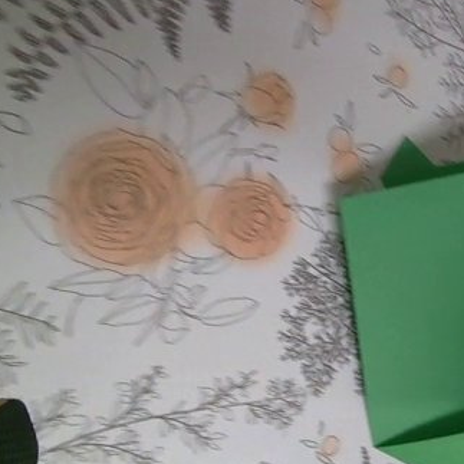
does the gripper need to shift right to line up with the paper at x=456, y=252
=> Yes
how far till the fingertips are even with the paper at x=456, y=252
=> 4.5 in
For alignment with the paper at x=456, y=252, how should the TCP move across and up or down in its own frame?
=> 2.3 in to the right, then 1.2 in down
